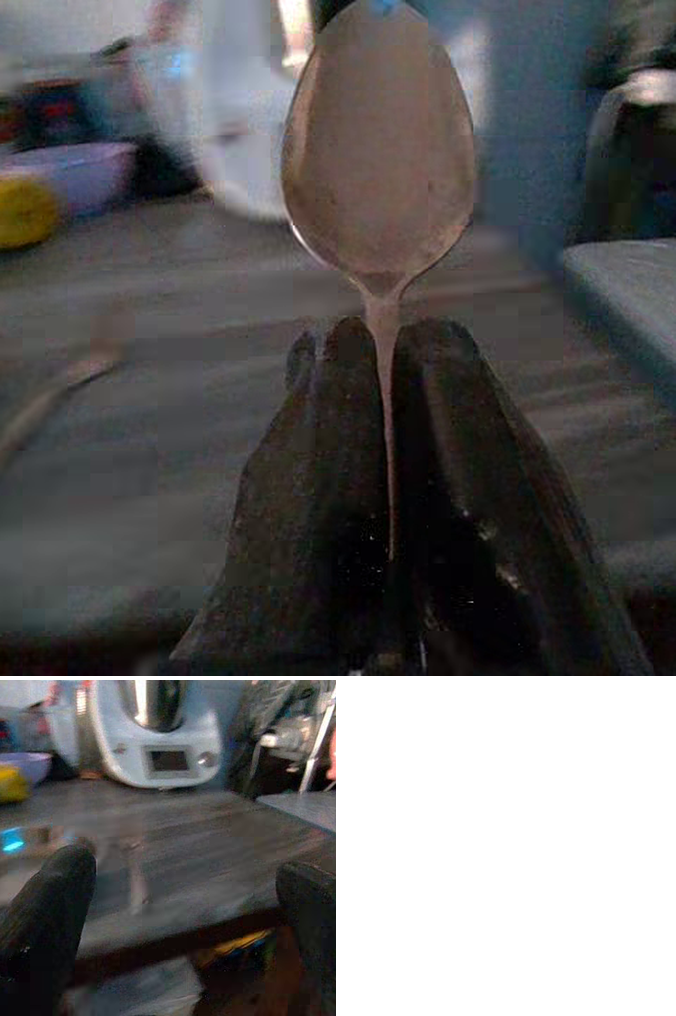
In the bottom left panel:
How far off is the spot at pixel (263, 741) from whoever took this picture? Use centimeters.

79

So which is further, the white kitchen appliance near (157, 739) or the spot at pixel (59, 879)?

white kitchen appliance near (157, 739)

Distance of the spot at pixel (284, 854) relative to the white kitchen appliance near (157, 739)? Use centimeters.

40

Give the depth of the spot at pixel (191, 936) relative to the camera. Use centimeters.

27

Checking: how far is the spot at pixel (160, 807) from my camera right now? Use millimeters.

533

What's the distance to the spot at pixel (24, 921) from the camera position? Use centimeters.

6

